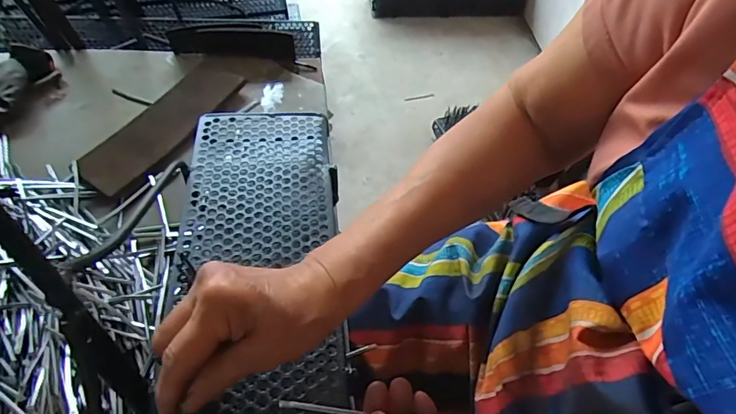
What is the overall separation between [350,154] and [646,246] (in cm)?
112.7

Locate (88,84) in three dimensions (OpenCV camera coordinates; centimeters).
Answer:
(-41.2, -18.0, 66.5)

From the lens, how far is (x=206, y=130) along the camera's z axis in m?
0.507

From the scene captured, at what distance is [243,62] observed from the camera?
2.351ft

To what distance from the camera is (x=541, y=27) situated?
1.570 metres

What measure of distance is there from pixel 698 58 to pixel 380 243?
199 mm

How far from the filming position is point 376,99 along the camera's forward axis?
58.11 inches

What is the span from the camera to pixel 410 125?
1.404m

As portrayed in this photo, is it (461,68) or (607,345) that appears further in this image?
(461,68)

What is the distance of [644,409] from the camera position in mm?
242

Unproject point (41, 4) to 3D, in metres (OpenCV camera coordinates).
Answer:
(-0.451, -0.280, 0.623)

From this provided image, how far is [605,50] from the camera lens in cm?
26.5

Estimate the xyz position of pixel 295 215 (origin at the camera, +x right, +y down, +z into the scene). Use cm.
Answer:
(-7.1, 0.8, 44.1)

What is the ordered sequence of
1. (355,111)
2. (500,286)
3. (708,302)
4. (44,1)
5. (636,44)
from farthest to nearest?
1. (355,111)
2. (44,1)
3. (500,286)
4. (636,44)
5. (708,302)

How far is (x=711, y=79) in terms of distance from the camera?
20.4cm

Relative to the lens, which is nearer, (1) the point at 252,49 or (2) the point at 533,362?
(2) the point at 533,362

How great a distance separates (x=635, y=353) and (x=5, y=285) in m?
0.541

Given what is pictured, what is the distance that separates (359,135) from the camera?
1365mm

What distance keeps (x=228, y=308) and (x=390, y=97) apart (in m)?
1.303

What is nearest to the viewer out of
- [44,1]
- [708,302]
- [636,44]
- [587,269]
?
[708,302]

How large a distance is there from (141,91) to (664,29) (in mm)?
643

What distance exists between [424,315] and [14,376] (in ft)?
1.260
